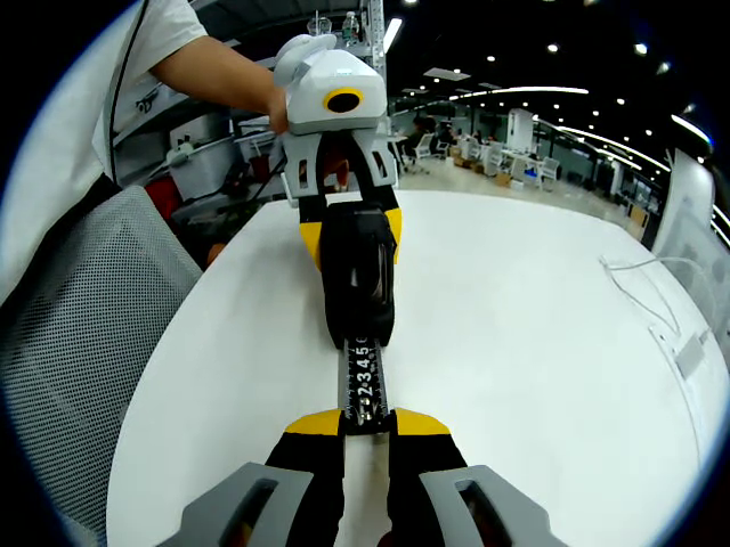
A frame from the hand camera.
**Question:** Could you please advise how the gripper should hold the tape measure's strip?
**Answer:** Gently, by its end, without bending it

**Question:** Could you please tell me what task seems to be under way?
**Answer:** Pulling out a tape measure

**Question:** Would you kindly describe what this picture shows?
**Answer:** Two grippers with black and yellow tips face each other over a white table, one holding a black object and the other the end of a numbered strip, with a person's arm at the left and an office in the background.

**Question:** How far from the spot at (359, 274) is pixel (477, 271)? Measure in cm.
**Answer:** About 15.3 cm

